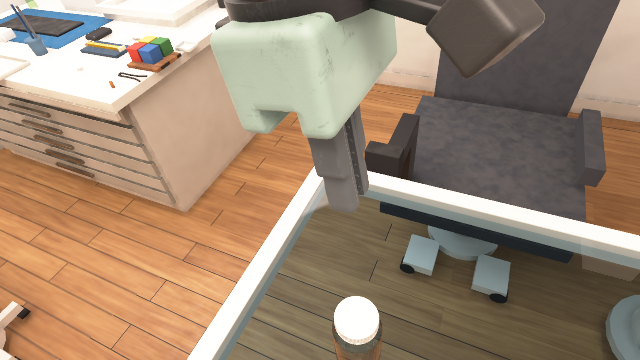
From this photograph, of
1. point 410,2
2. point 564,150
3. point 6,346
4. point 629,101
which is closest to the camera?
point 410,2

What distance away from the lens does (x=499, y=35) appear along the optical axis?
0.11 metres

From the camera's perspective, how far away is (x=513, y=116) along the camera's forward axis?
168.3cm

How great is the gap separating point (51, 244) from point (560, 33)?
9.363 ft

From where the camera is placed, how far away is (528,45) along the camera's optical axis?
1553mm

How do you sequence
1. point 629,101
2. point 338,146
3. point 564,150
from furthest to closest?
1. point 629,101
2. point 564,150
3. point 338,146

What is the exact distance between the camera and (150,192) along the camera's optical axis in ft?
7.40

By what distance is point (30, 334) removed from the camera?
1819mm

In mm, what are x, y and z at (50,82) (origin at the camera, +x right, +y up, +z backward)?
(-1327, 480, -1817)

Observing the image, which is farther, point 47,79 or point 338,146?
point 47,79

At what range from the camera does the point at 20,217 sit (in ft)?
7.90

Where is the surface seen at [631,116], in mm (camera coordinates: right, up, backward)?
(2122, 433, -2513)

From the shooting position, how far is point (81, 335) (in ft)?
5.88

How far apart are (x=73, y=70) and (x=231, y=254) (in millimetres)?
1253

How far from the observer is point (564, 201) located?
1.32m

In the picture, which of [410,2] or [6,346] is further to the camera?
[6,346]

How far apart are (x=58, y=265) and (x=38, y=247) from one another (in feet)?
0.79

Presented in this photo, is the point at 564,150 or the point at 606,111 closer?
the point at 564,150

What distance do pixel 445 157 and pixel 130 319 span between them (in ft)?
5.52

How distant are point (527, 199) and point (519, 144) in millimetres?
316

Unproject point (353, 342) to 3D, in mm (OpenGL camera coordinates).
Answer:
(46, -221, -501)

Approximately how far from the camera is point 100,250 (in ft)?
7.06

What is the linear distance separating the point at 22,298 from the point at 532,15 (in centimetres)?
257.8
